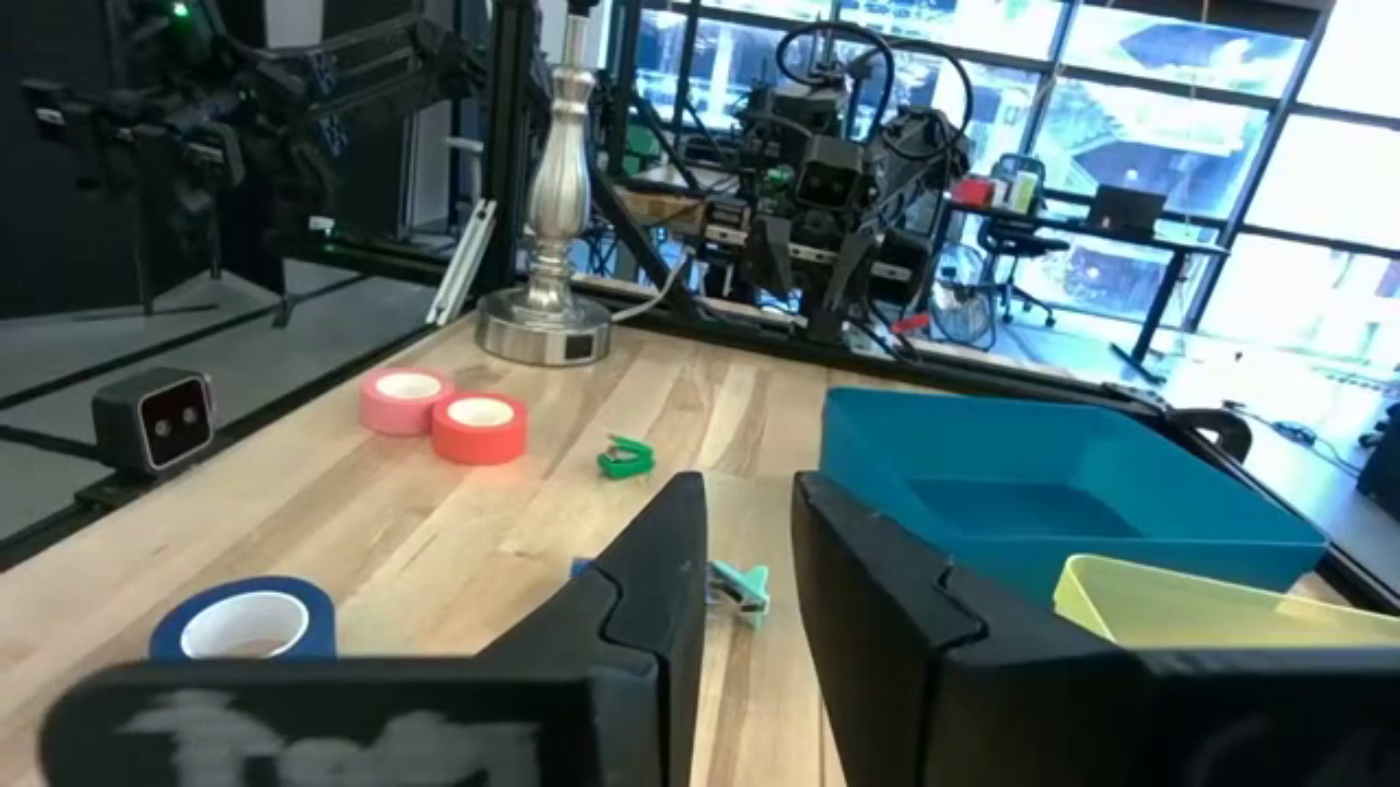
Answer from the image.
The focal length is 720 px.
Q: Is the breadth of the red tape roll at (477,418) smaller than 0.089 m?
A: yes
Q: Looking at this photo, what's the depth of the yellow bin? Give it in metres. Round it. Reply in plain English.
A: Looking through the camera, the yellow bin is about 0.35 m away.
